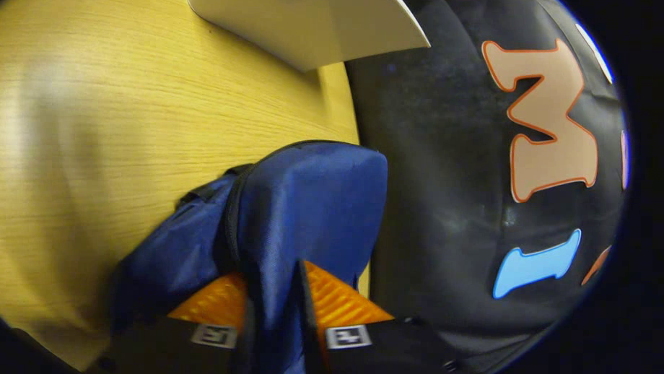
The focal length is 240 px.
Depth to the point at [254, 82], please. Depth: 7.4 in.
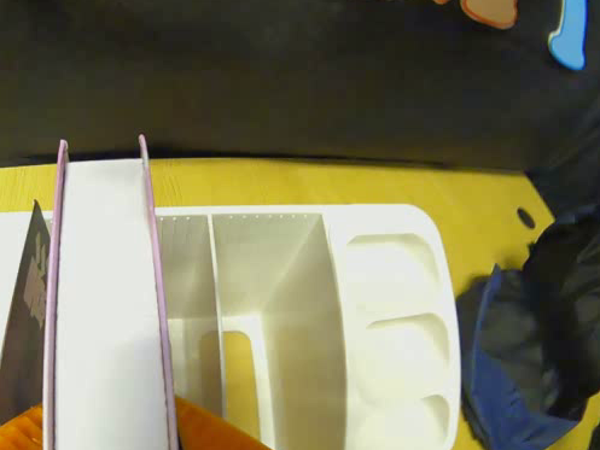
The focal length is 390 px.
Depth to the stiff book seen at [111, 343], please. Depth: 4.2 in.
